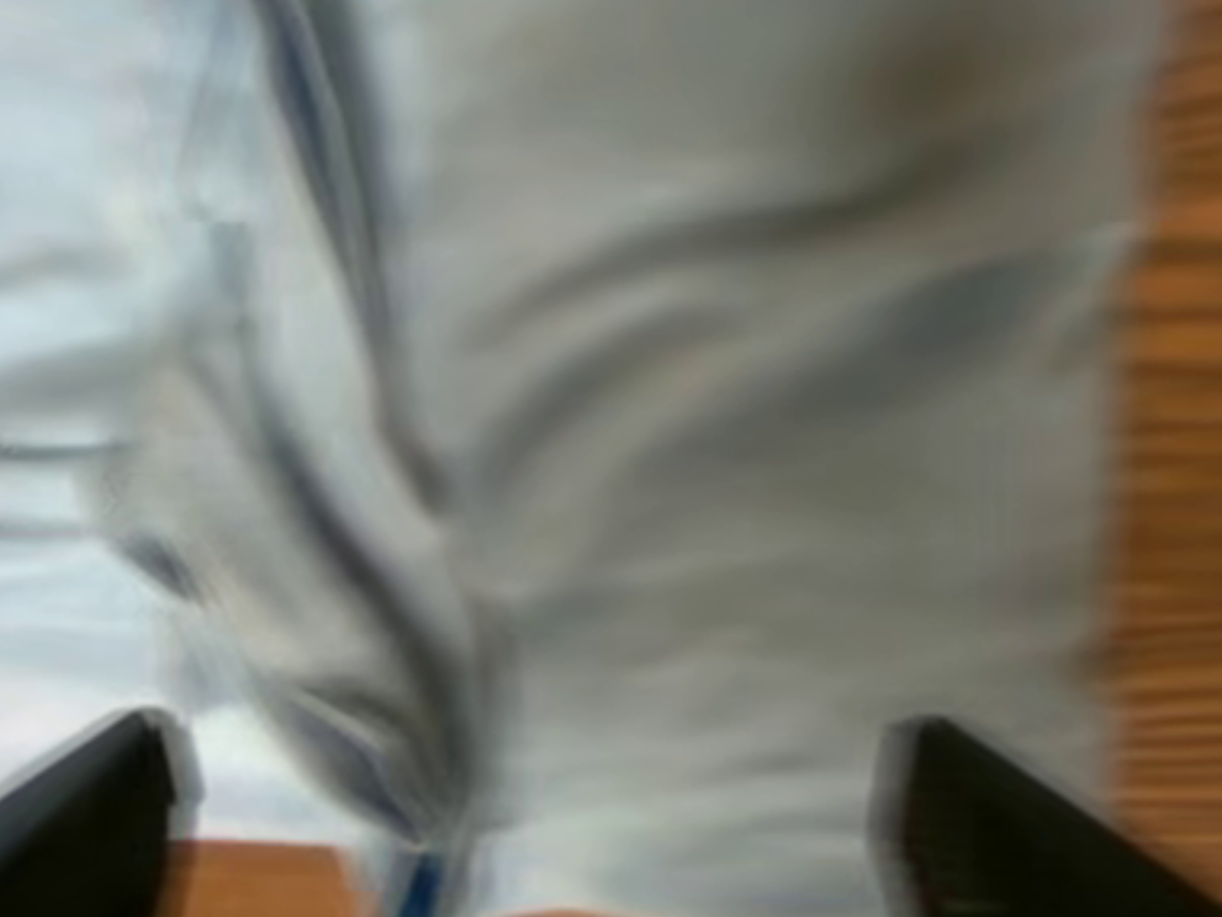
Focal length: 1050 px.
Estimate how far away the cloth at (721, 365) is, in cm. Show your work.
True span ≈ 14.9 cm
Opposite edges: (174, 324), (1107, 394)
Span in the image = √((1107 - 174)² + (394 - 324)²) = 936 px
Distance = focal length · true span / span in the image = 1050 · 14.9 / 936 = 16.7 cm
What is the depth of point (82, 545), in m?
0.202
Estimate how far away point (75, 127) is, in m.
0.170
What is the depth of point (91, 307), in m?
0.182
